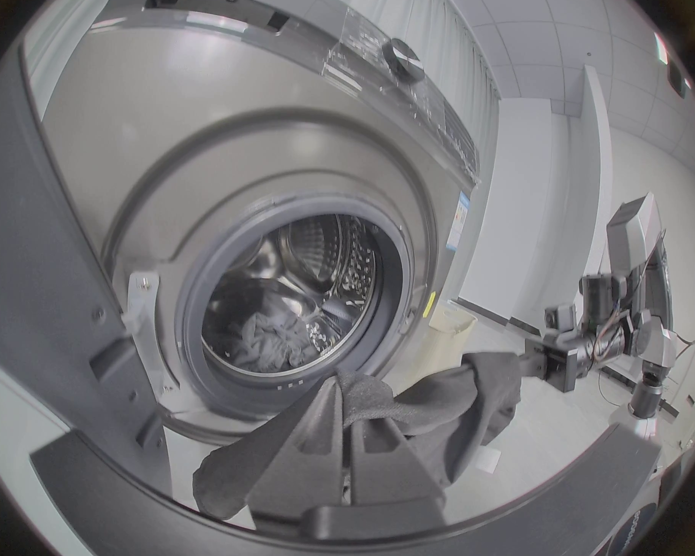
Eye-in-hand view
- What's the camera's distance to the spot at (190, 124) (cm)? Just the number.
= 8.6
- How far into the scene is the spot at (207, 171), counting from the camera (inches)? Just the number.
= 4.4
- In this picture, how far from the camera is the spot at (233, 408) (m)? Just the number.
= 0.192
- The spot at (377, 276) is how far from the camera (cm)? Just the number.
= 37.1
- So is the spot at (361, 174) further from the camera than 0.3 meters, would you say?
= nope
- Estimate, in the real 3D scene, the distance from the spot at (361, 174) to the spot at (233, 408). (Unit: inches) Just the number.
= 12.3
